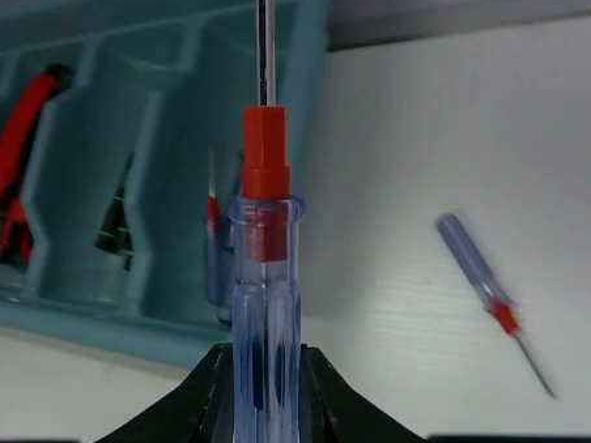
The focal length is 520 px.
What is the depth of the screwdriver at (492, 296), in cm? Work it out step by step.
Actual size: about 12.9 cm
Opposite edges: (442, 215), (556, 398)
Size in the image = sqrt((556 - 442)^2 + (398 - 215)^2) = 216 px
Depth = focal length * actual size / size in the image = 520 * 12.9 / 216 = 31.1 cm
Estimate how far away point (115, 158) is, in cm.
47.7
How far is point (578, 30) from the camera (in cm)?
32.6
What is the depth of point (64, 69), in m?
0.512
